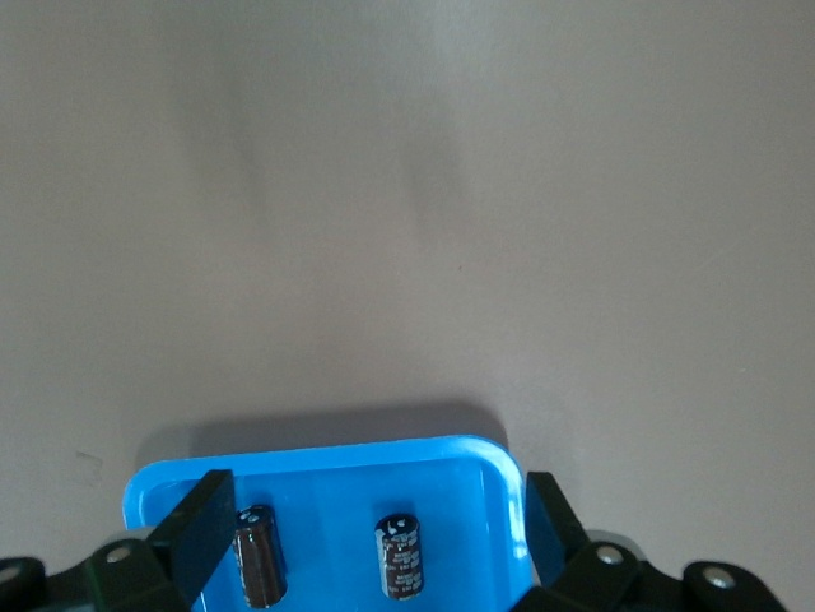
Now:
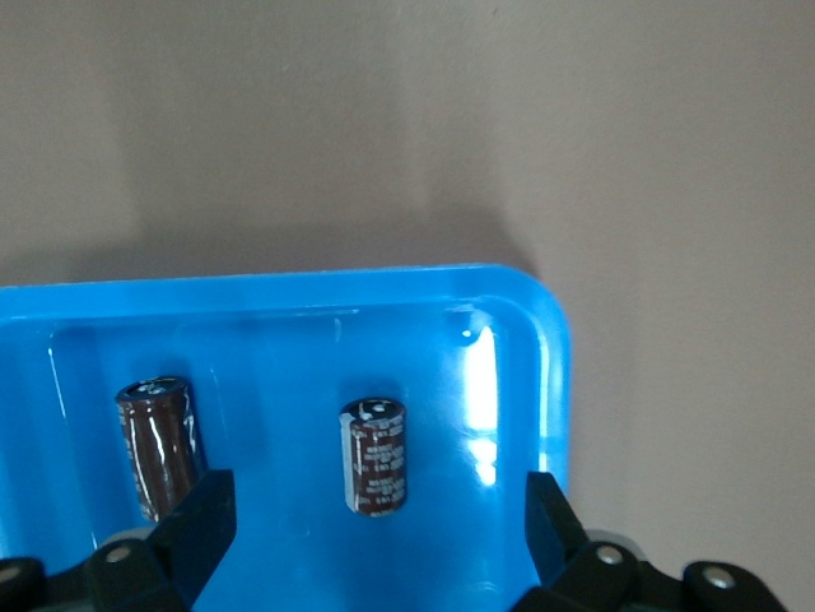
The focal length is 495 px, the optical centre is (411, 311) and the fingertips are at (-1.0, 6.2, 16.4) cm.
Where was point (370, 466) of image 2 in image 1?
[397, 566]
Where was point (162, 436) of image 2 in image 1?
[258, 552]
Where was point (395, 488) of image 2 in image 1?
[414, 580]
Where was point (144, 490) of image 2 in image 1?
[247, 589]
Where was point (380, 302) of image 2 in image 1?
[396, 461]
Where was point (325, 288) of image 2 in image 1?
[361, 454]
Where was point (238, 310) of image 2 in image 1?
[305, 469]
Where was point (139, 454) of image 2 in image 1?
[243, 563]
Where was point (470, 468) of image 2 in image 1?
[467, 561]
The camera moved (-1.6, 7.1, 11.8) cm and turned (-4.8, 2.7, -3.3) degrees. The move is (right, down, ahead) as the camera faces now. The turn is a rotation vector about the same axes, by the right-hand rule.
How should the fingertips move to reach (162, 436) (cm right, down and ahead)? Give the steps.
Same point in image 1: (258, 552)
Lens distortion: small
With the camera's turn undone = (258, 552) rotated by (4.8, -2.7, 3.3) degrees = (226, 496)
Disparity in x = 226 - 162 = 64 px
Pixels from centre = 226 - 411 = -185 px
Depth = (focal length * move right - pixels from centre * move ahead) / disparity = (495 * (-1.6) - (-185) * 11.8) / 64 = (-792 - (-2183)) / 64 = 1391 / 64 = 21.7 cm
Right of the camera = (x - centre x) * depth / focal length = (162 - 411) * 21.7 / 495 = -10.9 cm
Down from the camera = (y - centre y) * depth / focal length = (436 - 311) * 21.7 / 495 = 5.5 cm
Offset = (right, down, depth) - fingertips = (-10.9, 5.5, 21.7) - (-1.0, 6.2, 16.4) = (-9.9, -0.7, 5.3) cm
Is that point where the fingertips would close? no
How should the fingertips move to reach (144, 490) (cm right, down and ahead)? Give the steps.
Same point in image 1: (247, 589)
Lens distortion: small
With the camera's turn undone = (247, 589) rotated by (4.8, -2.7, 3.3) degrees = (214, 531)
Disparity in x = 214 - 144 = 70 px
Pixels from centre = 214 - 411 = -197 px
Depth = (focal length * move right - pixels from centre * move ahead) / disparity = (495 * (-1.6) - (-197) * 11.8) / 70 = (-792 - (-2324.6)) / 70 = 1532.6 / 70 = 21.9 cm
Right of the camera = (x - centre x) * depth / focal length = (144 - 411) * 21.9 / 495 = -11.8 cm
Down from the camera = (y - centre y) * depth / focal length = (490 - 311) * 21.9 / 495 = 7.9 cm
Offset = (right, down, depth) - fingertips = (-11.8, 7.9, 21.9) - (-1.0, 6.2, 16.4) = (-10.8, 1.7, 5.5) cm
Is that point where the fingertips would close? no
